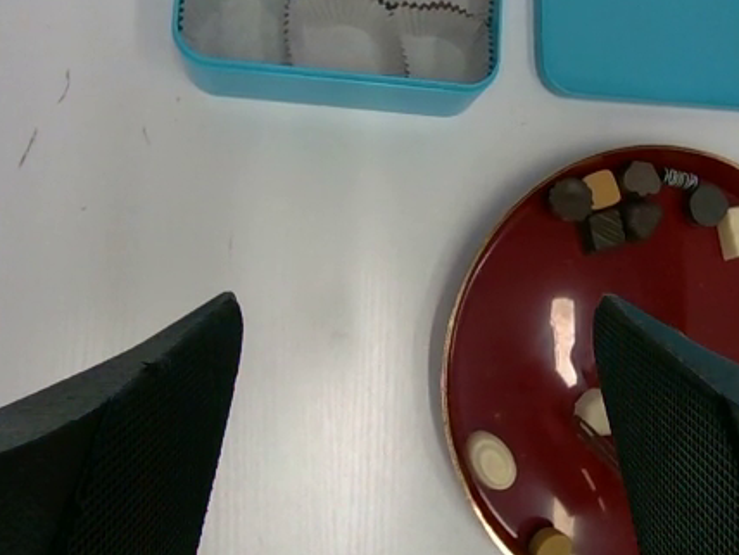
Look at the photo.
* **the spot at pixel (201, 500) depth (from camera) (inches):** 5.2
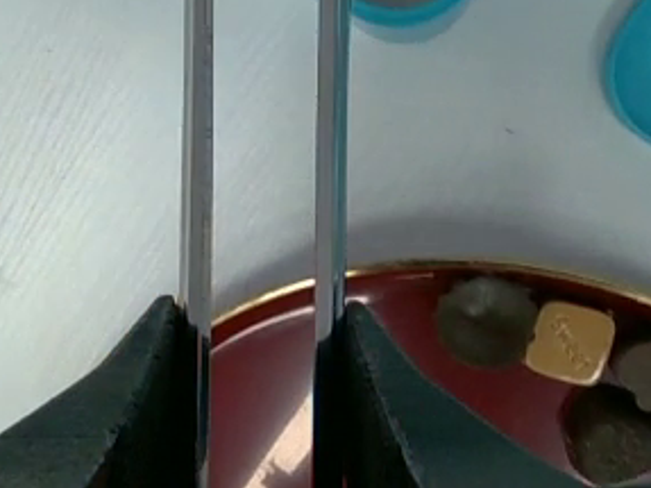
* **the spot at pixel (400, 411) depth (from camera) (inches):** 3.9
